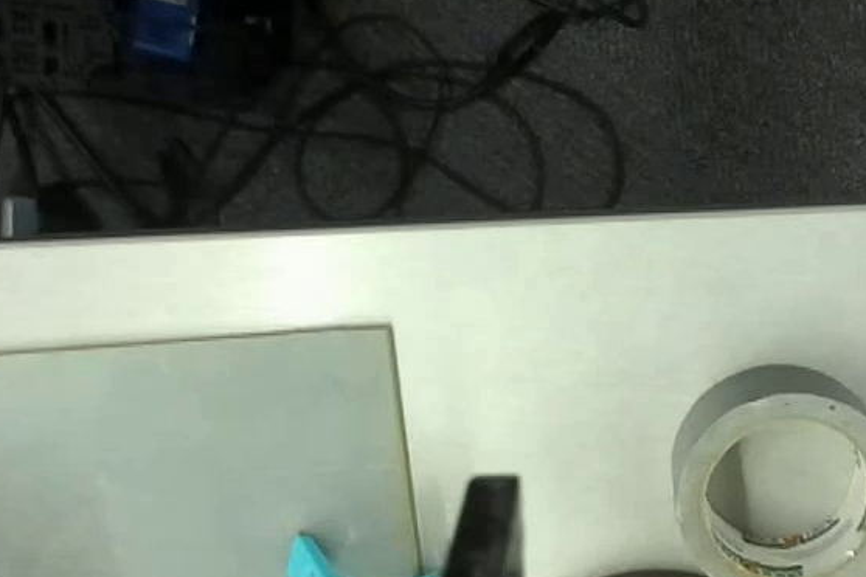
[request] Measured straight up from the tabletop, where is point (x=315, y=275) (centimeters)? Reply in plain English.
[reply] Measured up from the tabletop, point (x=315, y=275) is at 0 centimeters.
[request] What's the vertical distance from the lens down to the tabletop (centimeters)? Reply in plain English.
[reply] The lens's height over the tabletop is 54 centimeters.
